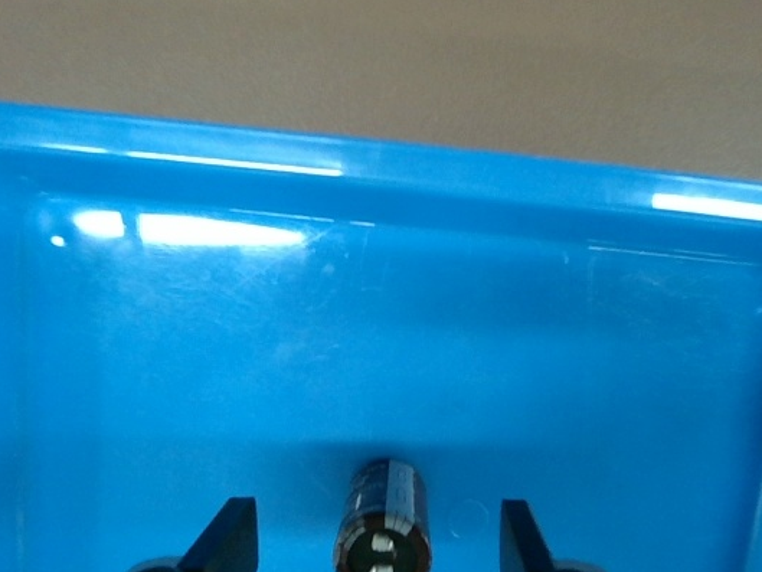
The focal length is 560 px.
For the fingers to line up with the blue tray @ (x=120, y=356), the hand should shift 9.9 cm to the left.
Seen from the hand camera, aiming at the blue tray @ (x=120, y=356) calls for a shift up.
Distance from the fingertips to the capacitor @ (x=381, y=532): 1.0 cm.
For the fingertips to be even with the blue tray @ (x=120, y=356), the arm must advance 4.8 cm.
